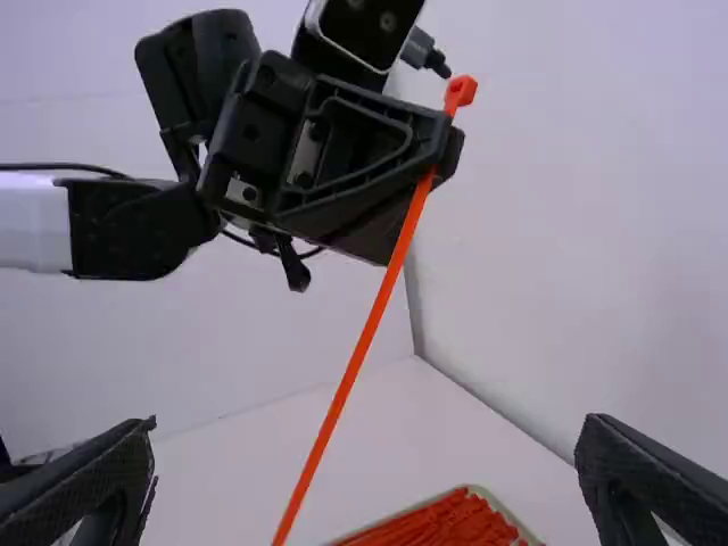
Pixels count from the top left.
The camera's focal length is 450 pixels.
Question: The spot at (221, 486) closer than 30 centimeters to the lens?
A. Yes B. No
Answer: B

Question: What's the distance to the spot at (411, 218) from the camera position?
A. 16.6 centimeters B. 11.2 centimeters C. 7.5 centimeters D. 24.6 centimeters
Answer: A

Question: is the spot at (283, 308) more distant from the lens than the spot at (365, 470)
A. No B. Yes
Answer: B

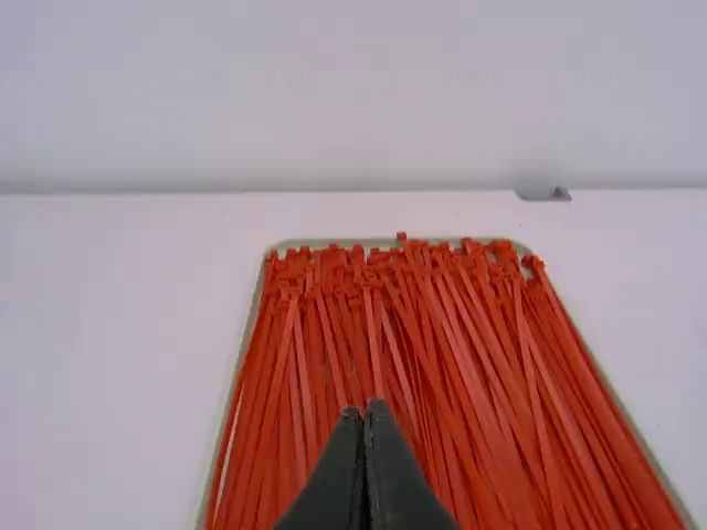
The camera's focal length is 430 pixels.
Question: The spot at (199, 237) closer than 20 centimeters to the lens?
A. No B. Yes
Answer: A

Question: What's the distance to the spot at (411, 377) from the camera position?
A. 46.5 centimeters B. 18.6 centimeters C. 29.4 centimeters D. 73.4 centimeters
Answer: C

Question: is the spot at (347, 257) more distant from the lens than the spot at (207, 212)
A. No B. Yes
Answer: A

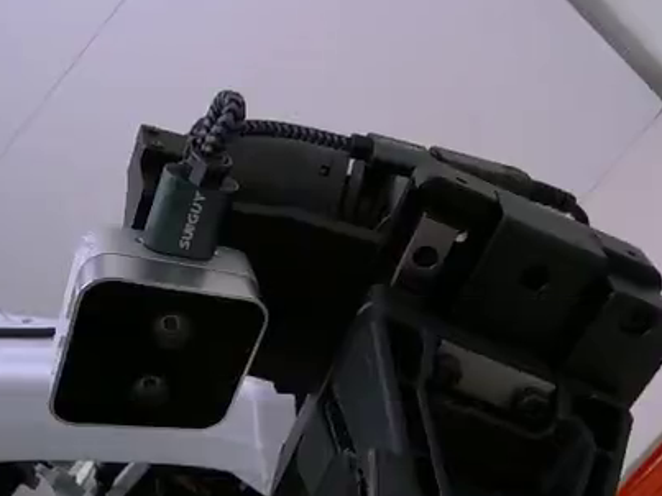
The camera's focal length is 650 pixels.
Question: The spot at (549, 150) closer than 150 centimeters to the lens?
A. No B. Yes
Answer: B

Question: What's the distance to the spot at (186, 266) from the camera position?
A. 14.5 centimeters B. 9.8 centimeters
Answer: A

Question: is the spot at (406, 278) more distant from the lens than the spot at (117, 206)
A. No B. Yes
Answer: A

